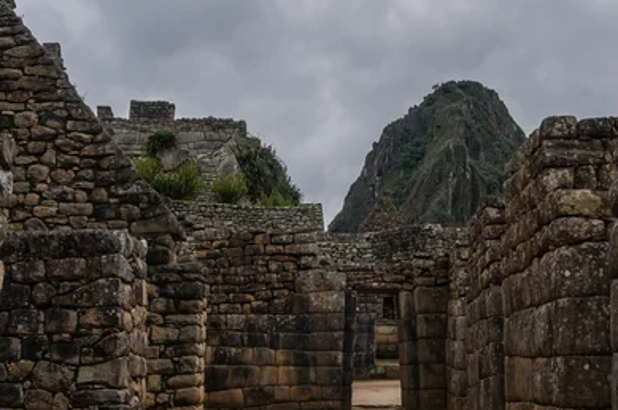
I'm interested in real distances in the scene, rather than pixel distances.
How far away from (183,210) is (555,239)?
1997cm

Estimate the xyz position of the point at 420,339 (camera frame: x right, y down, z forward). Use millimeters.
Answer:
(2333, 2816, 16418)

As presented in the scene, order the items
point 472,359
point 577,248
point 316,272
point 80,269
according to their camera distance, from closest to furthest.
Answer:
point 577,248 < point 80,269 < point 472,359 < point 316,272

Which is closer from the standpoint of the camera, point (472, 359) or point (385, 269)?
point (472, 359)

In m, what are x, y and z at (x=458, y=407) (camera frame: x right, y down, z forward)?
(2.75, 3.73, 14.33)

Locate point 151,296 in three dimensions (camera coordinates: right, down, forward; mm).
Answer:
(-2474, 1443, 12522)

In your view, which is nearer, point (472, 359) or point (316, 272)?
point (472, 359)

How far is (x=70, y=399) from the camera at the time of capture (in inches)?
331

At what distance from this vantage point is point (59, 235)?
8700 mm

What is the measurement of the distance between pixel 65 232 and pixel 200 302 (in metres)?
4.13

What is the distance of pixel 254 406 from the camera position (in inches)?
616

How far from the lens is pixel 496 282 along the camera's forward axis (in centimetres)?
1003

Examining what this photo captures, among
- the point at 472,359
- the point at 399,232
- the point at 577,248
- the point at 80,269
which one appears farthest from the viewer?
the point at 399,232

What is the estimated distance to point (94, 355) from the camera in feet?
27.9

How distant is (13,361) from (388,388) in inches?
644

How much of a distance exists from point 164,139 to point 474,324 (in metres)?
21.7

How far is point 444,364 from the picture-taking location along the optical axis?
16.4 meters

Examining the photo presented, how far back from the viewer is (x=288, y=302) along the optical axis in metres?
16.3

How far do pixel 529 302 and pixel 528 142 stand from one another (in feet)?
5.26

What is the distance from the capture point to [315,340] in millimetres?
15975

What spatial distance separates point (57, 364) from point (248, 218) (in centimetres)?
1849

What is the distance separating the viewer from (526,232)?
793 cm

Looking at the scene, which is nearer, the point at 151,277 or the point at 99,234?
the point at 99,234
